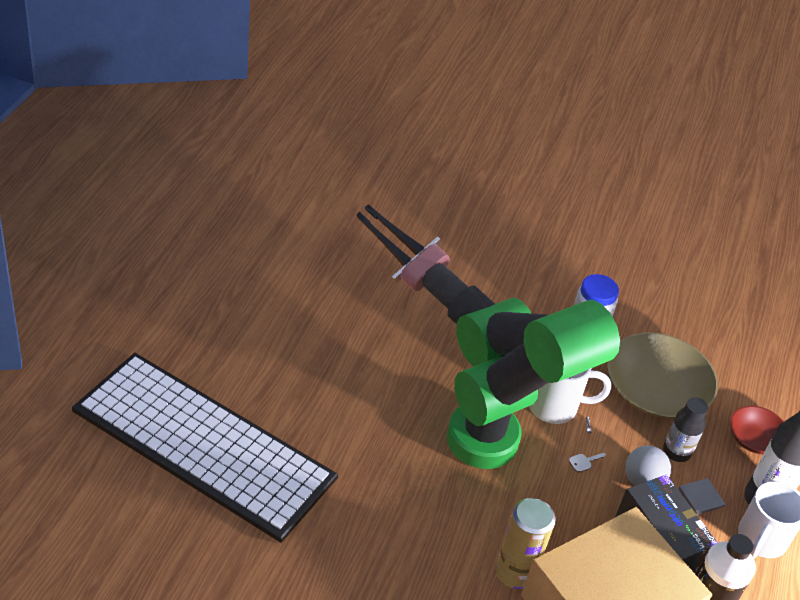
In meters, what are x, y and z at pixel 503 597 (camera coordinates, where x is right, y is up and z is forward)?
(0.133, -0.382, 1.595)

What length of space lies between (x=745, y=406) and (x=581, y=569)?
45.4 centimetres

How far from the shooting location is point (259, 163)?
214.5 cm

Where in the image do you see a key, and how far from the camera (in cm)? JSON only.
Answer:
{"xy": [583, 461], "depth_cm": 176.3}

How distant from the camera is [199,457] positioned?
1.673 m

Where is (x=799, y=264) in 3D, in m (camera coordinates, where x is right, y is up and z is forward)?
(0.684, 0.061, 2.124)

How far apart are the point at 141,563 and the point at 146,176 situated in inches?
29.75

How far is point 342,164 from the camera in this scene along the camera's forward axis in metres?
2.169

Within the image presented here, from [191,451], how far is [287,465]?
0.432ft

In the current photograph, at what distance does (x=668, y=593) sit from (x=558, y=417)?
0.347 meters

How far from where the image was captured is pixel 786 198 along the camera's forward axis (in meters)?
2.248

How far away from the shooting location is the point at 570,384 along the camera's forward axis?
1748 mm

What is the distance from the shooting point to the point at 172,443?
168.4 cm

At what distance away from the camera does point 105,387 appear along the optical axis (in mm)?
1738

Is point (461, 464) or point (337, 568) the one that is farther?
point (461, 464)

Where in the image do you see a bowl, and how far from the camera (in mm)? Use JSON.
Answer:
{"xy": [754, 427], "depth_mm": 1845}

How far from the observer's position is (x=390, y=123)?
2267mm

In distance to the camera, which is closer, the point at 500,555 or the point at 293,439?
the point at 500,555

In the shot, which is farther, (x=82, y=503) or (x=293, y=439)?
(x=293, y=439)
